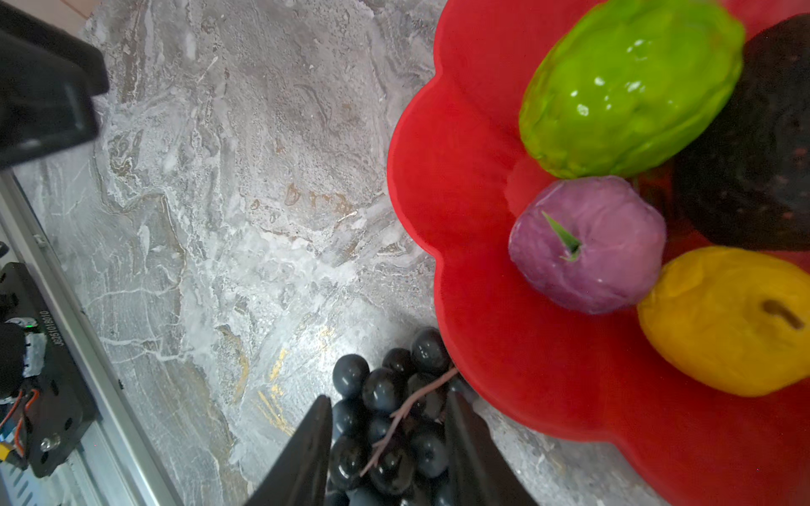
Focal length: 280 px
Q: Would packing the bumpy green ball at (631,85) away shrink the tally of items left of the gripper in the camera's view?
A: No
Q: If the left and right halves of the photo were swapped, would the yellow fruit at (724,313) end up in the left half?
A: Yes
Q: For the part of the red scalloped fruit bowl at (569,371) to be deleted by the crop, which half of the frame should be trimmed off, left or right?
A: Right
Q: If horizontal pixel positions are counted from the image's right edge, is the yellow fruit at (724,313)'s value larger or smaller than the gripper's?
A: Smaller
